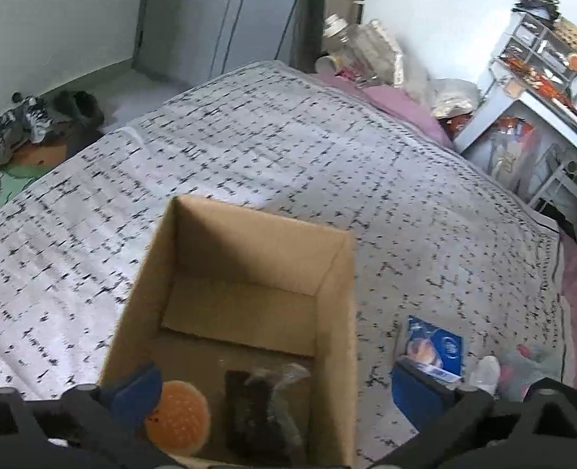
is the surface at <103, 197> nearer to camera compared to the surface at <299, 196>
Reply YES or NO.
Answer: YES
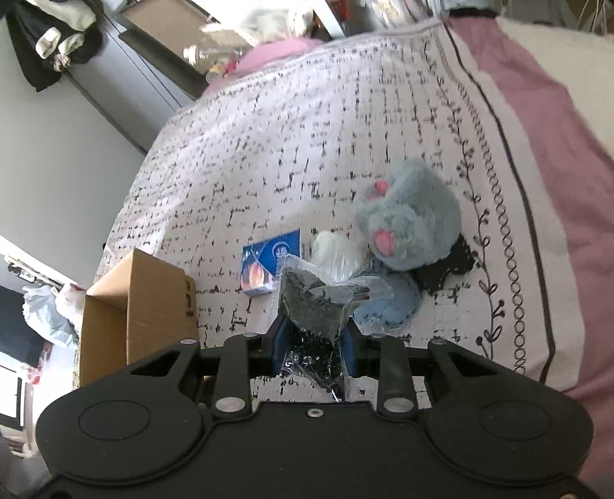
is the surface at <390, 95> nearer to camera compared to the surface at <523, 311>
Reply YES or NO.
Answer: NO
